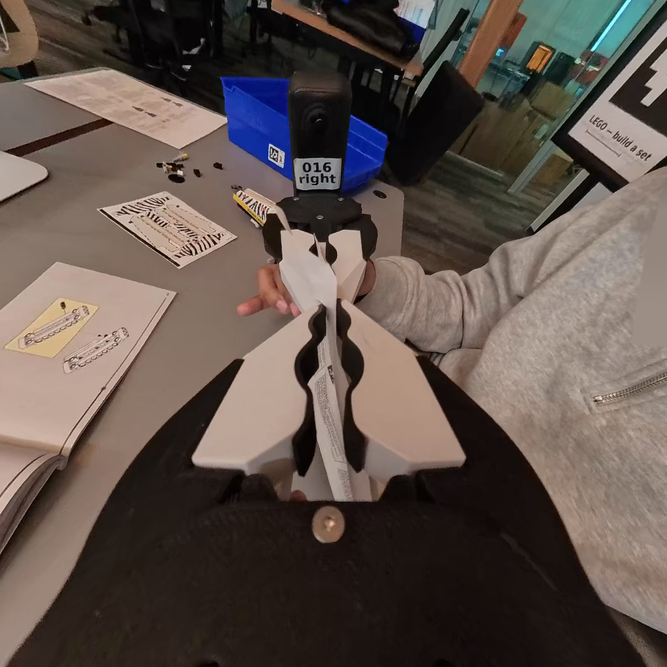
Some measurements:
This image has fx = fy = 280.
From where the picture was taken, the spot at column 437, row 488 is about 6.0 cm away.
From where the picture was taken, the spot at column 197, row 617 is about 4.0 cm away.
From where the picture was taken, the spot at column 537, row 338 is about 29.1 cm away.
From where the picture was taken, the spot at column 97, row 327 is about 28.0 cm away.
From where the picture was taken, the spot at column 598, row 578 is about 20.2 cm away.
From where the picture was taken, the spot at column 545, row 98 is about 381.9 cm away.
